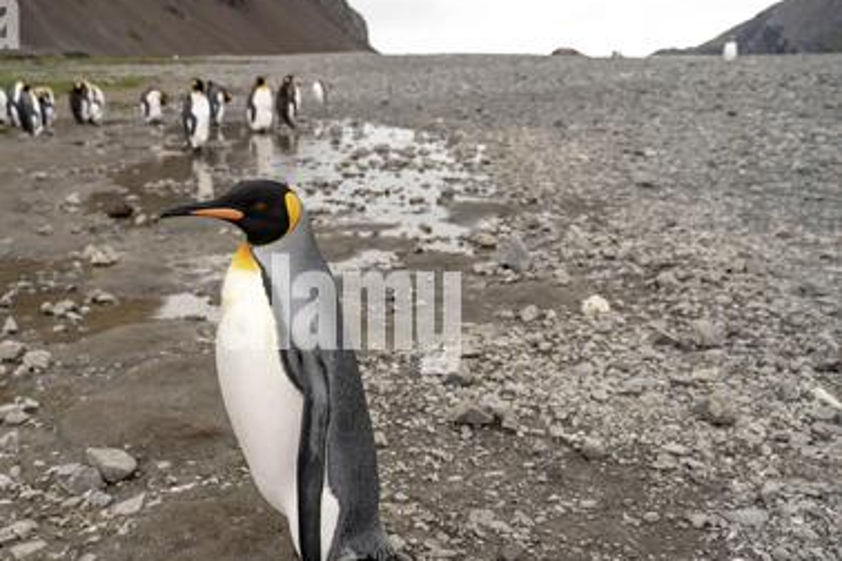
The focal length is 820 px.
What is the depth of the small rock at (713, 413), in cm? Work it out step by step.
Edge pixels: (693, 411), (736, 411)
Real size ≈ 22.2 cm
Size in pixels = 736 - 693 = 43 px
Distance = focal length · real size / size in pixels = 820 · 22.2 / 43 = 423.3 cm
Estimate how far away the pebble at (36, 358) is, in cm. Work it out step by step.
Edge pixels: (21, 360), (51, 360)
Real size ≈ 19.0 cm
Size in pixels = 51 - 21 = 30 px
Distance = focal length · real size / size in pixels = 820 · 19.0 / 30 = 519.3 cm
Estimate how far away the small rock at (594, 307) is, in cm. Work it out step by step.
Edge pixels: (580, 306), (611, 306)
Real size ≈ 21.5 cm
Size in pixels = 611 - 580 = 31 px
Distance = focal length · real size / size in pixels = 820 · 21.5 / 31 = 568.7 cm
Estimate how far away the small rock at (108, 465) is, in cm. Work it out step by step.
Edge pixels: (88, 463), (138, 463)
Real size ≈ 23.7 cm
Size in pixels = 138 - 88 = 50 px
Distance = focal length · real size / size in pixels = 820 · 23.7 / 50 = 388.7 cm
